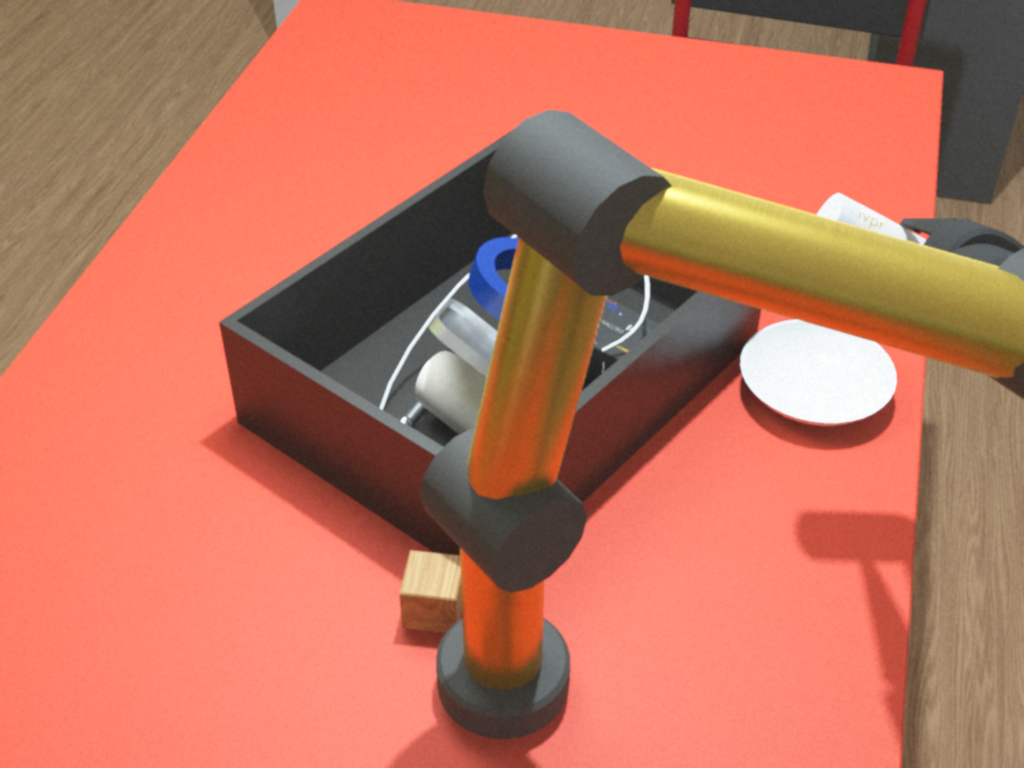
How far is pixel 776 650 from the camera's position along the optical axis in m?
1.059

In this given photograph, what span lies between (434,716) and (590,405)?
0.272 metres

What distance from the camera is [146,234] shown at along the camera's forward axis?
1.452 m

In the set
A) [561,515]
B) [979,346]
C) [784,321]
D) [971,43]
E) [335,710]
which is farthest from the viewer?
[971,43]

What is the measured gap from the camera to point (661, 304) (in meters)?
1.363

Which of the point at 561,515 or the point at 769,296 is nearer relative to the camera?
the point at 769,296

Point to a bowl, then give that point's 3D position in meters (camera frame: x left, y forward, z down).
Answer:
[817, 373], at (-0.287, 1.287, -0.010)

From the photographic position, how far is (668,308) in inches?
53.49

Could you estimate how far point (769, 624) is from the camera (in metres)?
1.078

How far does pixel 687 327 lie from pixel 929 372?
1.382 metres

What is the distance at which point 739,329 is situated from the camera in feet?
4.204

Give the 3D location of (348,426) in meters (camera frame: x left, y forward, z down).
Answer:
(0.133, 1.111, 0.034)

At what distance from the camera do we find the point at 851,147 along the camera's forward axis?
1.577 meters

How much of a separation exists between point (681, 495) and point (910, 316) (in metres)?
0.467

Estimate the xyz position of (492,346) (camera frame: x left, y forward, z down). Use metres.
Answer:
(0.017, 1.221, -0.033)

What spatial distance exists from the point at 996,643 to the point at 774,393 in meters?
0.944

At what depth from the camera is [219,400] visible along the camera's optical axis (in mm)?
1264

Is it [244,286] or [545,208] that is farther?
[244,286]
